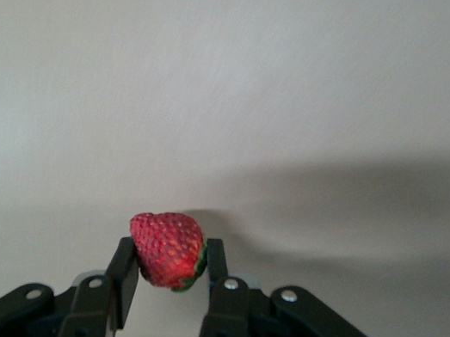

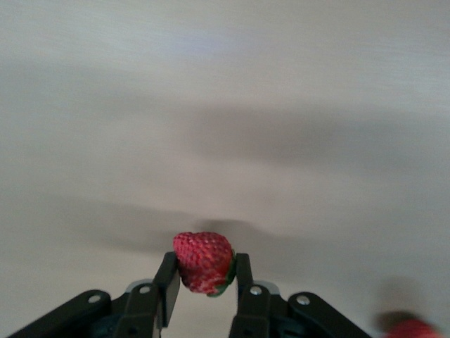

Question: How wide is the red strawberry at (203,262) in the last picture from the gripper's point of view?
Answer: Best guess: 0.030 m.

